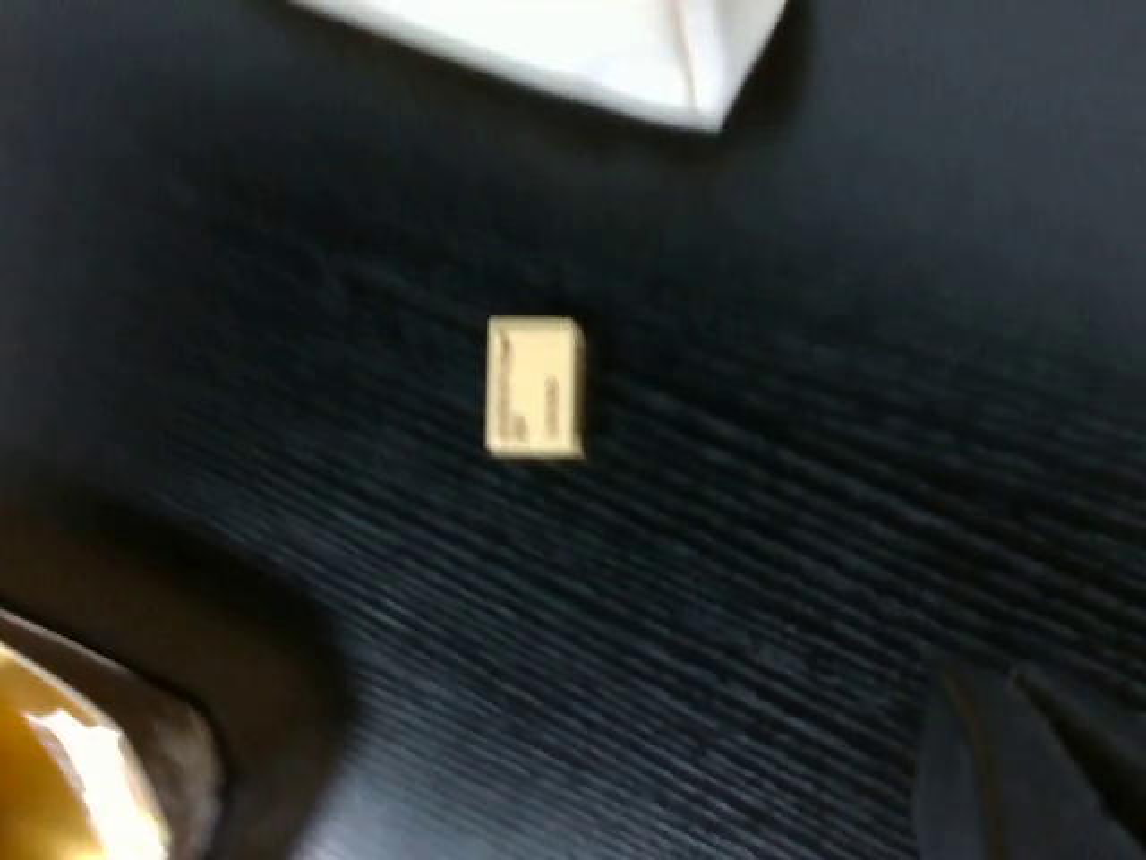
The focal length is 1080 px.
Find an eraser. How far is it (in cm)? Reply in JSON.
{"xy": [534, 387], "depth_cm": 28.0}
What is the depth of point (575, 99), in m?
0.292
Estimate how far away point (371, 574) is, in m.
0.297
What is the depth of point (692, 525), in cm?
27.6
